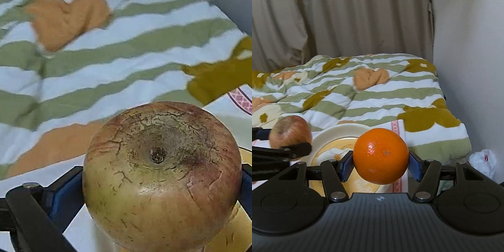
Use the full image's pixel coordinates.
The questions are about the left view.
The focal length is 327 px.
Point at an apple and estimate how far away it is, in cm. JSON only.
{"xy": [161, 177], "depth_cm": 11.7}
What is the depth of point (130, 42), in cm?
73.8
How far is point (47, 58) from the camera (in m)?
0.69
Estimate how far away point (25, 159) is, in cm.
48.3
